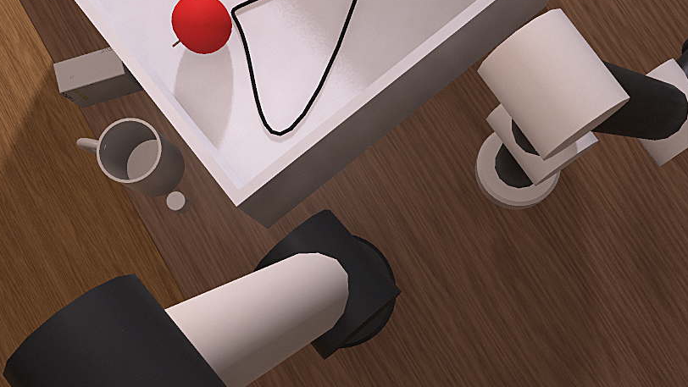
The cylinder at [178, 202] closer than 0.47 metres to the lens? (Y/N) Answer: N
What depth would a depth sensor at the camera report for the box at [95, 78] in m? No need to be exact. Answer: 0.90 metres
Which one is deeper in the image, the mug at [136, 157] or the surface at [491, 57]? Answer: The mug at [136, 157]
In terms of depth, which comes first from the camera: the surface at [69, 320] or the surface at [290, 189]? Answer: The surface at [69, 320]
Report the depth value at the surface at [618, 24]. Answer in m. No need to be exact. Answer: 0.93 metres
